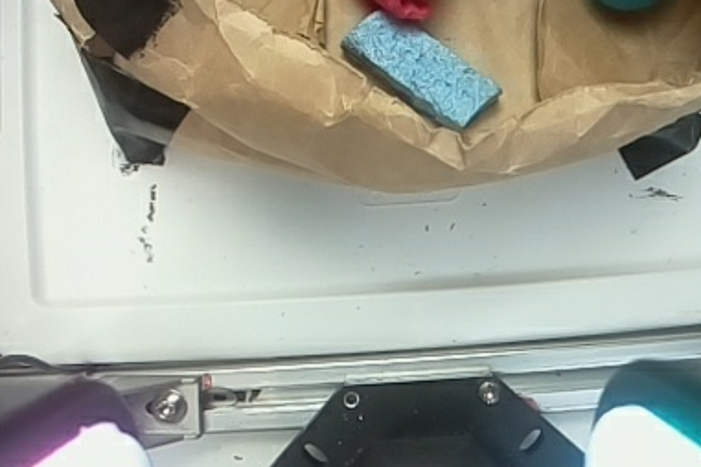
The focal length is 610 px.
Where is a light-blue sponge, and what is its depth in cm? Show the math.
Pixel: (422, 70)
Endpoints: (358, 24), (478, 113)
Span in pixels = sqrt((478 - 358)**2 + (113 - 24)**2) = 149 px
True span ~ 6.6 cm
Distance = focal length * true span / span in pixels = 610 * 6.6 / 149 = 27.0 cm
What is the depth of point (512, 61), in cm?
28.9
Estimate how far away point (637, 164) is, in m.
0.28
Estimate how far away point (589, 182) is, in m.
0.28
